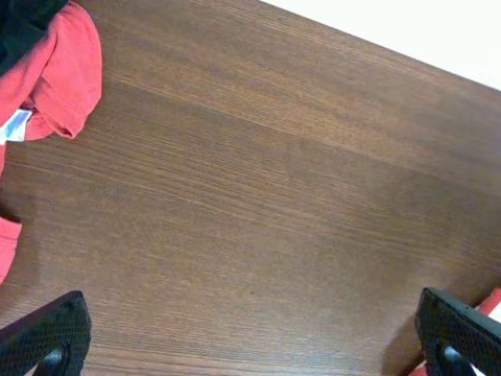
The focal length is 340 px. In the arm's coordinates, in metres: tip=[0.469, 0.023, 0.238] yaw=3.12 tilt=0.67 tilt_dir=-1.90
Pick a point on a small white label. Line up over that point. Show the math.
Small white label: at (9, 132)
Where the gripper would land: (196, 266)
Error right in the picture ≈ -0.173 m
Error up in the picture ≈ 0.118 m
Picture right, in the arm's axes = (cos(yaw), sin(yaw)) = (cos(3.12), sin(3.12)) = (-1.000, 0.022)
Picture up, in the arm's axes = (-sin(yaw), cos(yaw)) = (-0.022, -1.000)
Move = error right · picture right + error up · picture up = -0.173 · (-1.000, 0.022) + 0.118 · (-0.022, -1.000) = (0.170, -0.122) m
New position = tip + move = (0.469, 0.023) + (0.170, -0.122) = (0.639, -0.099) m
Length of the move = √(0.170² + (-0.122)²) = 0.209 m
Lined up already (within 0.02 m)? 0.209 ≥ 0.02, so no
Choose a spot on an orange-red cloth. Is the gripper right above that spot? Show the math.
Orange-red cloth: at (49, 85)
Where the gripper would land: (196, 266)
Error right in the picture ≈ -0.136 m
Error up in the picture ≈ 0.156 m
Picture right, in the arm's axes = (cos(yaw), sin(yaw)) = (cos(3.12), sin(3.12)) = (-1.000, 0.022)
Picture up, in the arm's axes = (-sin(yaw), cos(yaw)) = (-0.022, -1.000)
Move = error right · picture right + error up · picture up = -0.136 · (-1.000, 0.022) + 0.156 · (-0.022, -1.000) = (0.133, -0.159) m
New position = tip + move = (0.469, 0.023) + (0.133, -0.159) = (0.602, -0.136) m
Length of the move = √(0.133² + (-0.159)²) = 0.207 m
Lined up (within 0.02 m)? 0.207 ≥ 0.02, so no
